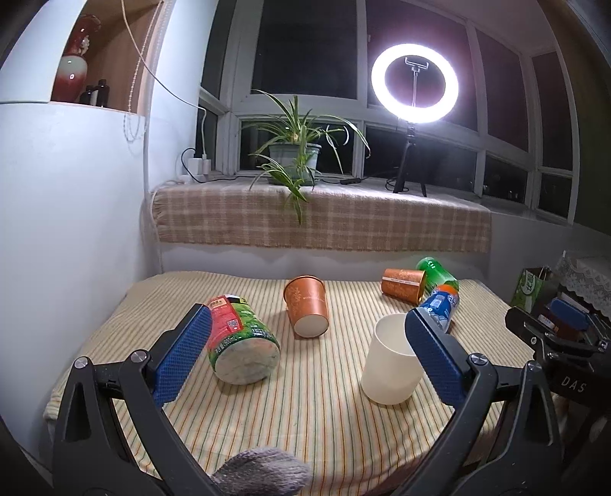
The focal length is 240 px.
- Looking at this photo, what's the depth of the orange cup at column 307, row 310? [cm] Leave out the unit.
= 32.5
- distance from the striped bench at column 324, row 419 to the white cup at column 391, row 361? [cm] Leave out the unit.
= 10.0
- What's the range from the camera to the striped bench? [cm] Leave out the unit.
= 20.2
- I'm about to grab the orange cup at column 307, row 310. How wide is it? [cm] Leave out the unit.
= 6.2
- Report the depth value at the white cup at column 391, row 361. [cm] Leave out the unit.
= 19.4
